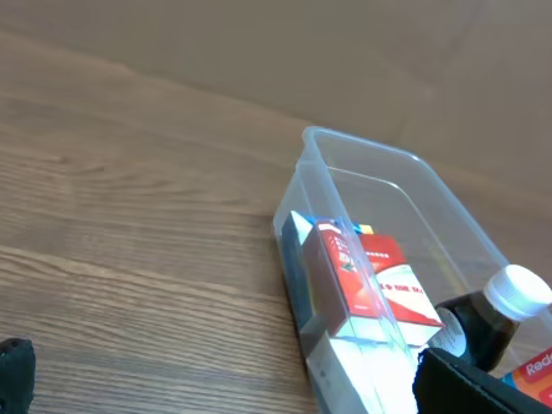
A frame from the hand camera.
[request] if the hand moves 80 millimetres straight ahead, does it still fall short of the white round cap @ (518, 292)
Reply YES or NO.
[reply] YES
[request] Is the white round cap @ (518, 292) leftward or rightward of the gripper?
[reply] right
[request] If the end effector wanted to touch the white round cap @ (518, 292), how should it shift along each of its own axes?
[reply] right: 177 millimetres, down: 70 millimetres and forward: 124 millimetres
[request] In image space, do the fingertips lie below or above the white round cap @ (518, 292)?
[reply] below
